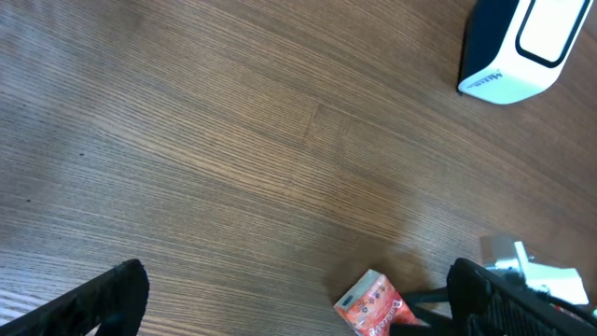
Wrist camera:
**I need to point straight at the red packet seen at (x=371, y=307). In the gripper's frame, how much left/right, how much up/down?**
The sideways and vertical offset from the gripper's axis to the red packet seen at (x=371, y=307) is 2.5 in right and 6.2 in down.

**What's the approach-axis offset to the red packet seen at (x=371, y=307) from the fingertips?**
It's 4.6 in.

